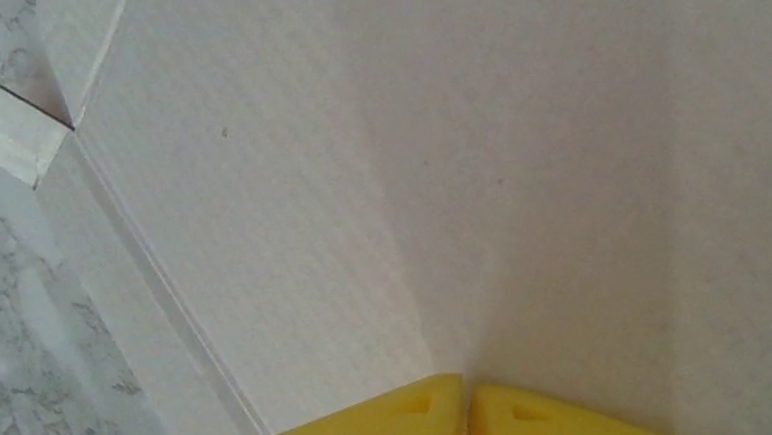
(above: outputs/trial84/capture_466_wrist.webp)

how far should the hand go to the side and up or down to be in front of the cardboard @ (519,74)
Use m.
Right by 0.006 meters; up by 0.049 meters.
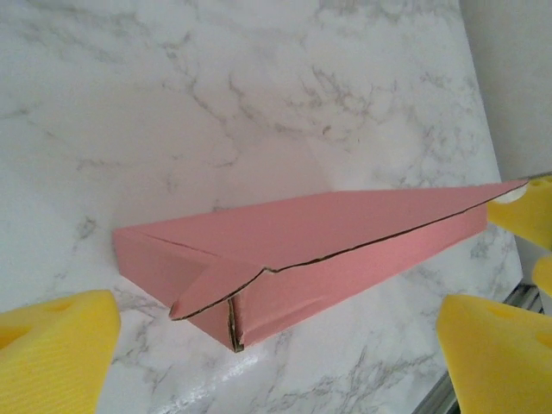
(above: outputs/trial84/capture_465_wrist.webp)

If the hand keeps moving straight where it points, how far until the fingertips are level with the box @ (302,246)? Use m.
0.025 meters.
